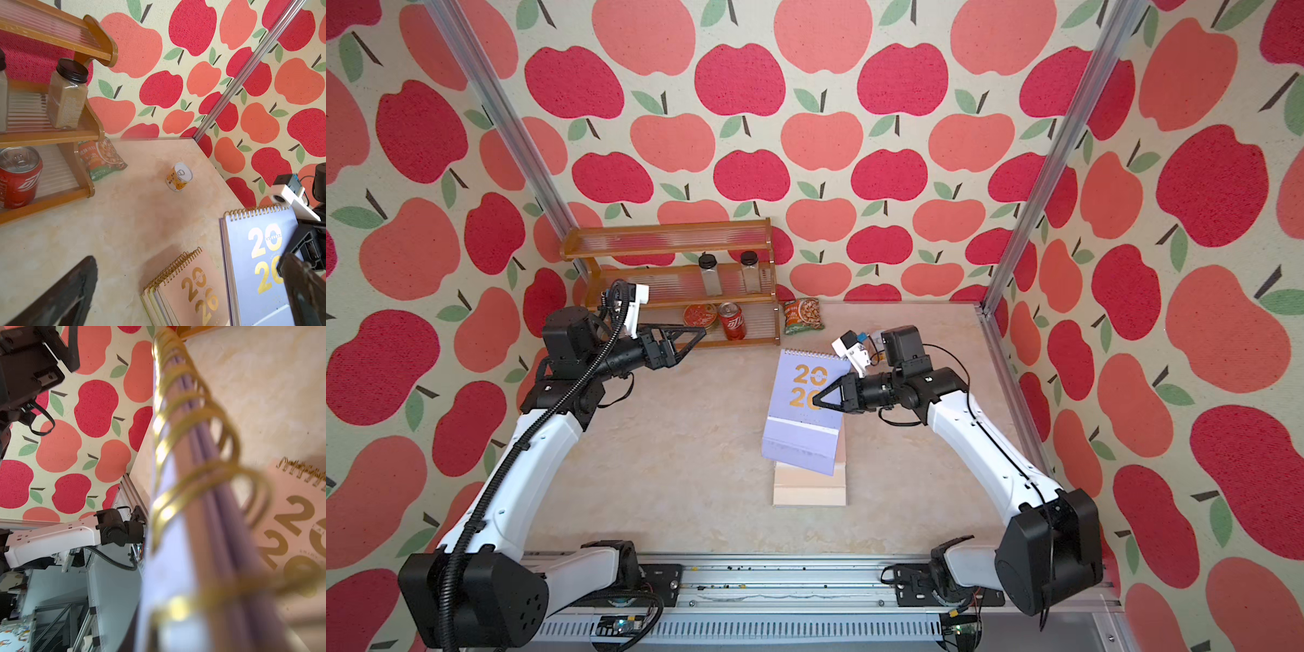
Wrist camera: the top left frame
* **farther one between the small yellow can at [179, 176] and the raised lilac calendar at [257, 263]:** the small yellow can
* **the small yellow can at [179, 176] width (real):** 9.1 cm
